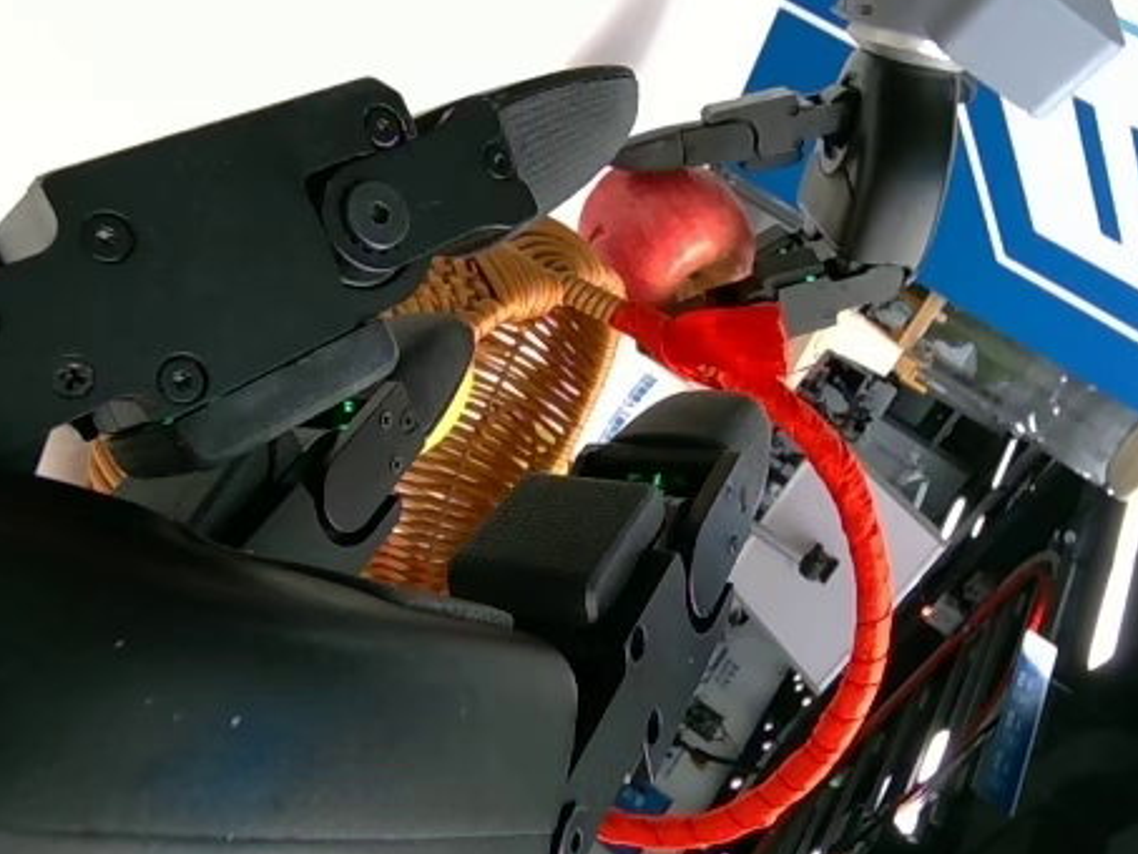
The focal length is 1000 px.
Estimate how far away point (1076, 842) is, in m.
3.668
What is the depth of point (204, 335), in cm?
7.7
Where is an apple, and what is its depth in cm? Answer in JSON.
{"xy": [671, 232], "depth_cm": 40.1}
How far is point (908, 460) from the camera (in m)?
5.510
